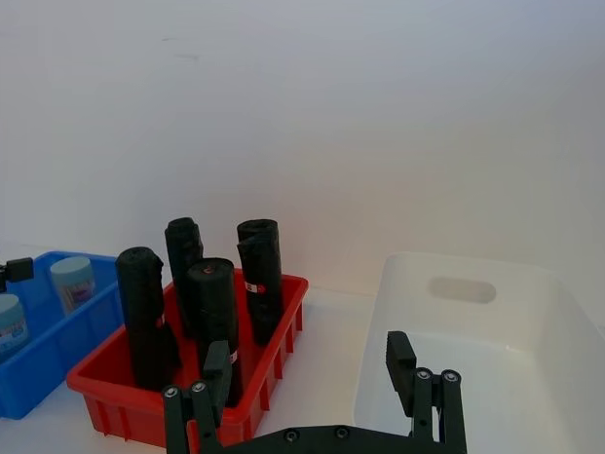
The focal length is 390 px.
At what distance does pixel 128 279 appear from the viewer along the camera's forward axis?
0.358 metres

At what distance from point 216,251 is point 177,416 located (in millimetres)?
537

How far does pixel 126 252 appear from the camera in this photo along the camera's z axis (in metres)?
0.377

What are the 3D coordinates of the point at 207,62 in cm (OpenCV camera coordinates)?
(-13.4, -23.0, 53.5)

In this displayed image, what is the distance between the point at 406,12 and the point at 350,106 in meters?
0.124

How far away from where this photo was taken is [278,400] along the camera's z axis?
0.411 metres

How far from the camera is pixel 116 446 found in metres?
0.358

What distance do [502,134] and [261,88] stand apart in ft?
1.036

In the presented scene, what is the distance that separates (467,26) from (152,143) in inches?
18.53

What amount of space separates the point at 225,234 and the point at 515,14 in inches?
19.29

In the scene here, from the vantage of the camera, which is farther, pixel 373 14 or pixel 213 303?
pixel 373 14

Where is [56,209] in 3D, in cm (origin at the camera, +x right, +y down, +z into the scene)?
(-47.1, -3.3, 72.3)

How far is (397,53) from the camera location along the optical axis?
0.464 metres

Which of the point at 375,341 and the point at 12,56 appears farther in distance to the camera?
the point at 12,56

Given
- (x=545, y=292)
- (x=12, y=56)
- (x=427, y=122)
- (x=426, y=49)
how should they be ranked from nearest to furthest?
(x=545, y=292) → (x=426, y=49) → (x=427, y=122) → (x=12, y=56)

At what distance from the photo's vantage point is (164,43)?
54.1 centimetres

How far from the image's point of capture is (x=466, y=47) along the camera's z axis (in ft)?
1.450

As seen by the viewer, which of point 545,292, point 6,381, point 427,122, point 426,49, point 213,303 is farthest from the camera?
point 427,122

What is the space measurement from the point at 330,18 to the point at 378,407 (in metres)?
0.452

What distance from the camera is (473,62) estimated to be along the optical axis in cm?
44.6

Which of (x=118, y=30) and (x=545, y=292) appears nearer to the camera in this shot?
(x=545, y=292)

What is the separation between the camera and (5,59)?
0.621 metres

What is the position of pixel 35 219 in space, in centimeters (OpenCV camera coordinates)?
(-52.9, -1.4, 74.9)
